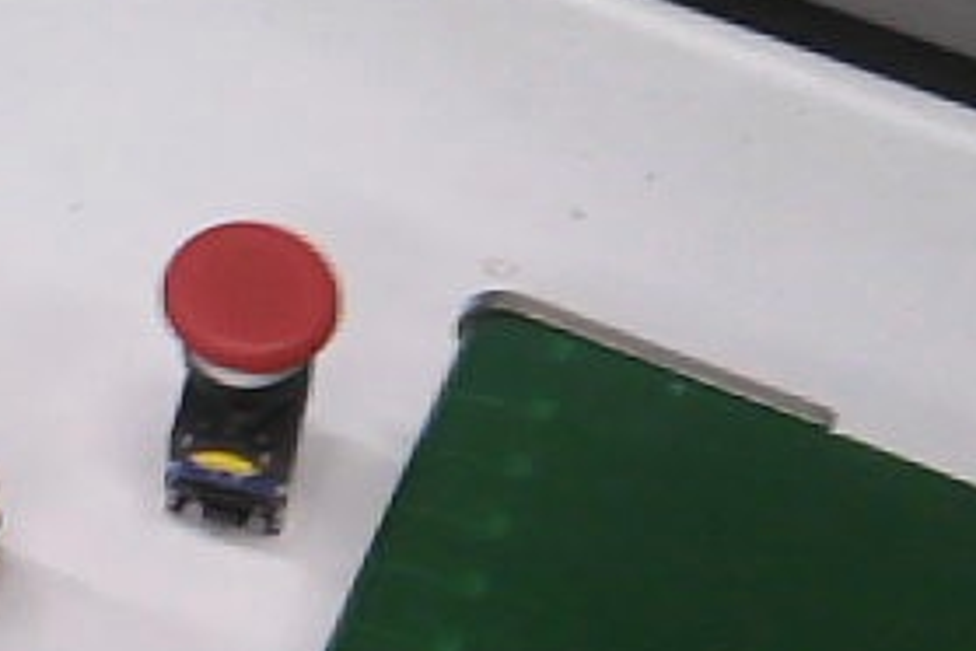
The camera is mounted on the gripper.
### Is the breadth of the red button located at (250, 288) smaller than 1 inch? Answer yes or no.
No

